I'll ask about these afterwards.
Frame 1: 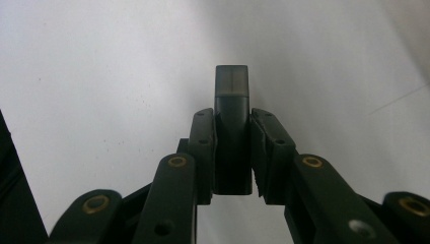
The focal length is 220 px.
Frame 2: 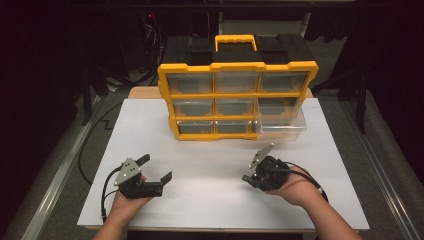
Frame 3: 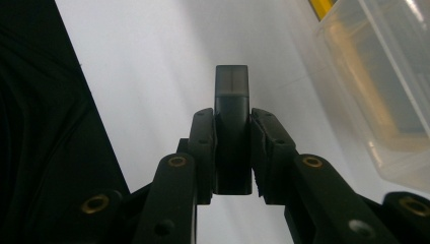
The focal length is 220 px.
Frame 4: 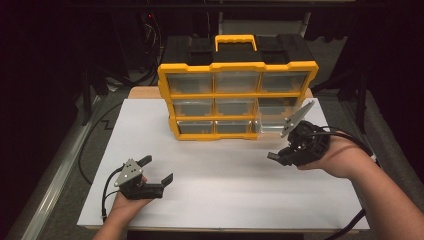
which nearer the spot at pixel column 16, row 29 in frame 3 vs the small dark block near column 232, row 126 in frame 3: The small dark block near column 232, row 126 in frame 3.
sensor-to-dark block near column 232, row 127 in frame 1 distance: 91 millimetres.
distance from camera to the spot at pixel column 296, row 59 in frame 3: 271 millimetres.
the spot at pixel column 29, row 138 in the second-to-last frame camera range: 336 millimetres.
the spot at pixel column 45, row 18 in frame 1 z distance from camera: 144 millimetres.
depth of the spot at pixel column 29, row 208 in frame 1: 203 millimetres.
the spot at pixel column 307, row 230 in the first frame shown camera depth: 60 millimetres.
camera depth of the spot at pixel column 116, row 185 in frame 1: 132 millimetres.
